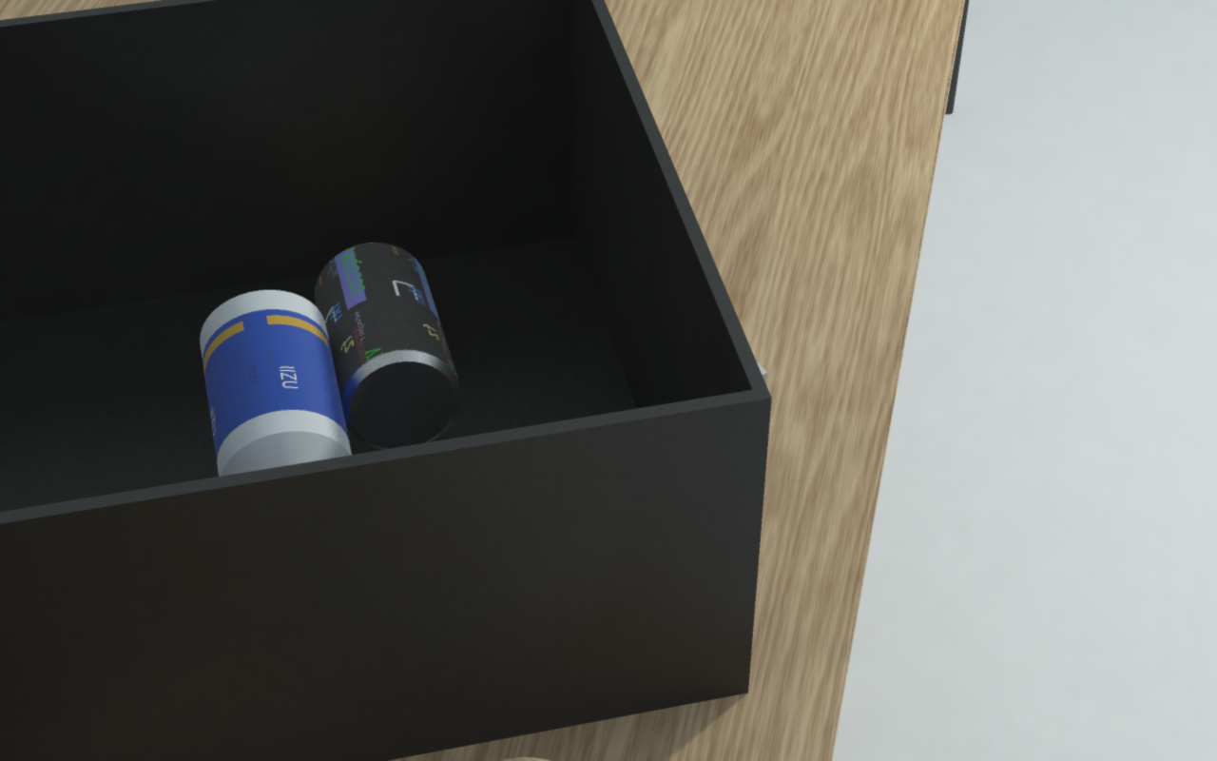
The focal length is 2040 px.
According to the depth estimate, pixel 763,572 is 115.6 centimeters from the camera.
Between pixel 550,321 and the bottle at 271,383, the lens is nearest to the bottle at 271,383.
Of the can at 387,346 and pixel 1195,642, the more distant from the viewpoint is pixel 1195,642.
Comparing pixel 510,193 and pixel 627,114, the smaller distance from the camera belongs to pixel 627,114.
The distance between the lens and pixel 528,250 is 135.8 centimeters.
